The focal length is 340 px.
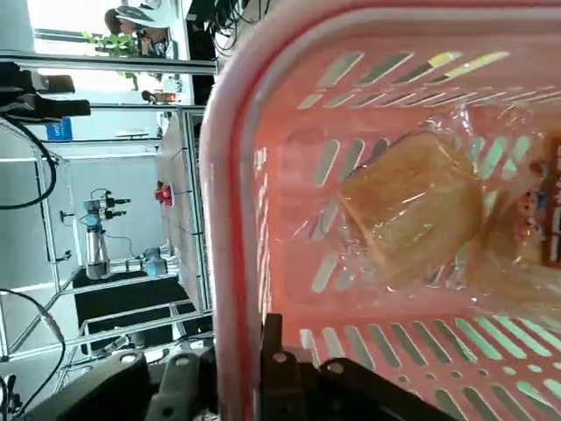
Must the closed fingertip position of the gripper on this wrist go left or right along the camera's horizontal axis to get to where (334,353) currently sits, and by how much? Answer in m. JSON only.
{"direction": "right", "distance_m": 0.042}

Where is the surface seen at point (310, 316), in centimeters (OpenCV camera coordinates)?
(2.1, 7.6, 24.7)

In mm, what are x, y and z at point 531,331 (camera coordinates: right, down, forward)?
(163, 78, 219)

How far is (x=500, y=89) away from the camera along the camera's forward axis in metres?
0.18

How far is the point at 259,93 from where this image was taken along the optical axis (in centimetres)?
8.5

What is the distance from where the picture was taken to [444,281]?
0.26 m

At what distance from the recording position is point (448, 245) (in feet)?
0.83

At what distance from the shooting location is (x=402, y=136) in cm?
23.5

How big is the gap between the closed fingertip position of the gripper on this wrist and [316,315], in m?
0.10

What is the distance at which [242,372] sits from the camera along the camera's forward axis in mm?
105

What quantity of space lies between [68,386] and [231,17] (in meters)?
1.13

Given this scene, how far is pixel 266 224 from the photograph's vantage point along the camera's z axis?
240 millimetres

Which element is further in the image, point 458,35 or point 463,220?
point 463,220

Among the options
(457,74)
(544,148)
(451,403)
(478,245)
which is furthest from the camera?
(478,245)

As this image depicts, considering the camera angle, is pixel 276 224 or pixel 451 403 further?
pixel 276 224

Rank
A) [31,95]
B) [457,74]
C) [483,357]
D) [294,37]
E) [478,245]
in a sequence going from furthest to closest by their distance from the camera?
[31,95] > [478,245] > [483,357] > [457,74] > [294,37]

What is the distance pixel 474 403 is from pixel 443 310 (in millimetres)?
71

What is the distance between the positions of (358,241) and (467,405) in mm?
116

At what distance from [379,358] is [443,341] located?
0.143 feet

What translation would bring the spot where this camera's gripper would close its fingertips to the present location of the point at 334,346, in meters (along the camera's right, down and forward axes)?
(0.042, 0.032, 0.061)

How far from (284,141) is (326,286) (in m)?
0.11

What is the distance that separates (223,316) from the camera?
98 millimetres

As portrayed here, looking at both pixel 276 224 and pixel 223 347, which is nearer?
pixel 223 347

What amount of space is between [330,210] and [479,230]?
0.11m

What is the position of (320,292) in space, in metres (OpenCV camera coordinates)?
(0.029, 0.060, 0.252)

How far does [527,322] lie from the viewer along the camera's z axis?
8.97 inches

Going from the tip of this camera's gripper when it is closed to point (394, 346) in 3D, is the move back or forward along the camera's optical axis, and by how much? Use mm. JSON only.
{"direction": "forward", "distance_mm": 55}
